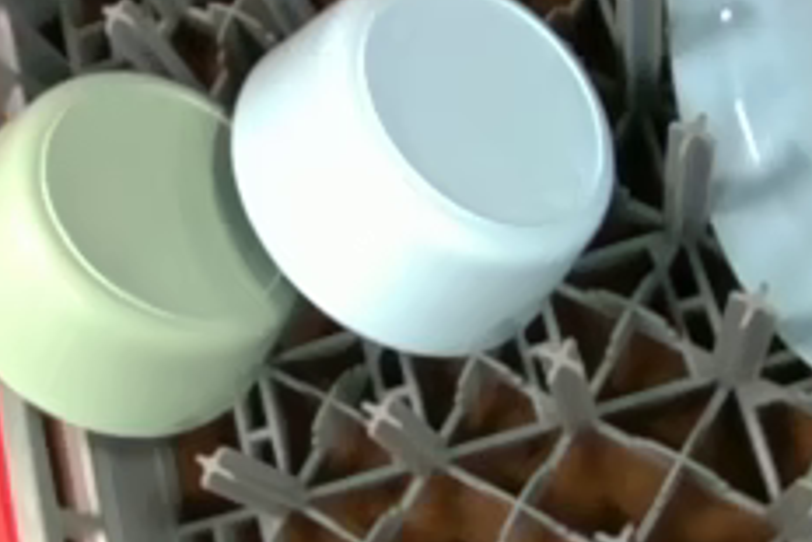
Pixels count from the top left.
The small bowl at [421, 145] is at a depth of 30.9 cm.
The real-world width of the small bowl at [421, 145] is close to 10.2 cm.
